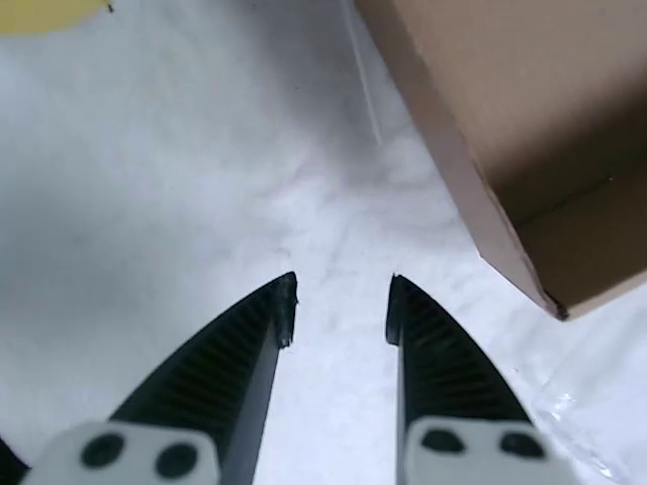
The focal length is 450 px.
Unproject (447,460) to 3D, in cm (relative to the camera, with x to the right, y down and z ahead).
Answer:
(1.8, 3.4, 7.2)

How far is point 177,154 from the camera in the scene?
0.515 ft

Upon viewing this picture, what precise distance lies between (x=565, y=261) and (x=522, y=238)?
0.027 metres

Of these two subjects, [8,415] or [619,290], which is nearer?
[619,290]

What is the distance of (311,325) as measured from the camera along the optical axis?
0.581 ft

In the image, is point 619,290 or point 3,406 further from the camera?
point 3,406

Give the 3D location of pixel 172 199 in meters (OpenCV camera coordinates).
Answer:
(-0.056, -0.015, 0.161)

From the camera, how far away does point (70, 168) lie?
0.512ft

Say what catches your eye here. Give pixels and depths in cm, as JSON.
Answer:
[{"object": "box", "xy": [526, 152], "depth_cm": 16.6}]

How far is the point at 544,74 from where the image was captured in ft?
0.521

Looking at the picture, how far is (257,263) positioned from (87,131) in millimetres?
72

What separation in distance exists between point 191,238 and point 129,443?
0.099m

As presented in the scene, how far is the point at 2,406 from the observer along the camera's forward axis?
0.580ft

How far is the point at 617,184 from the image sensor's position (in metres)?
0.166

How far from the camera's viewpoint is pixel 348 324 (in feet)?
0.585

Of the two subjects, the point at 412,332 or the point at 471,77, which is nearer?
the point at 412,332

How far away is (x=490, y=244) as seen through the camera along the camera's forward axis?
14.7 centimetres

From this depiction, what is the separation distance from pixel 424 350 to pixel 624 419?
153mm
